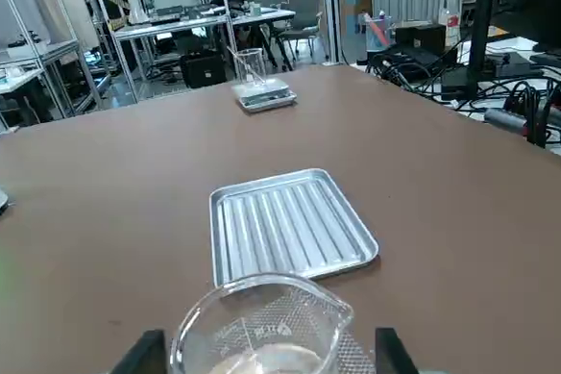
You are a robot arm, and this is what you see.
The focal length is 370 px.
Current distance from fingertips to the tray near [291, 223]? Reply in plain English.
The separation between the fingertips and the tray near [291, 223] measures 364 mm.
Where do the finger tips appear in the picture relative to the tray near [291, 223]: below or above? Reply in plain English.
The finger tips appear below the tray near [291, 223] in the picture.
